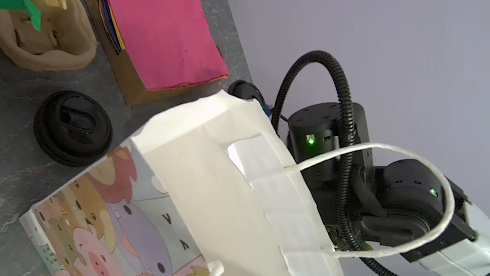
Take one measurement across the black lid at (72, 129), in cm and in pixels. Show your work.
Real span: about 8.6 cm
Edges: (51, 157), (95, 101)
Apparent span = sqrt((95 - 51)^2 + (157 - 101)^2) = 71 px
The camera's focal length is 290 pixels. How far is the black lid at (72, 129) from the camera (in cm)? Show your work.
Depth = focal length * real span / apparent span = 290 * 8.6 / 71 = 35.1 cm
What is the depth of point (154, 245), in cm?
17.3
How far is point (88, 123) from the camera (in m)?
0.364
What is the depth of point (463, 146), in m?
0.517
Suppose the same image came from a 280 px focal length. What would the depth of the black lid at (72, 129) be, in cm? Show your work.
Depth = focal length * real span / apparent span = 280 * 8.6 / 71 = 33.9 cm
